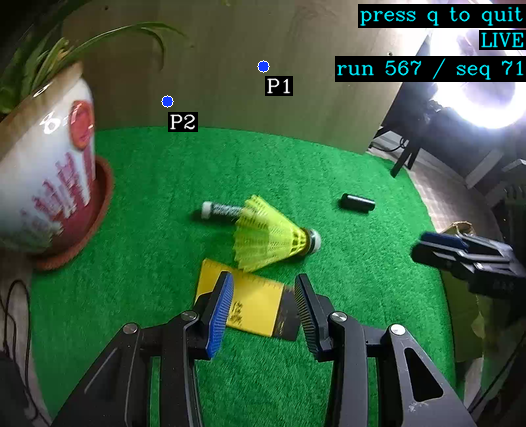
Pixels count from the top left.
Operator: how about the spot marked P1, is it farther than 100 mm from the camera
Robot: Yes
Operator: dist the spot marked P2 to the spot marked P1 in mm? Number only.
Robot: 137
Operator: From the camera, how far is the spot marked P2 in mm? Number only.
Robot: 217
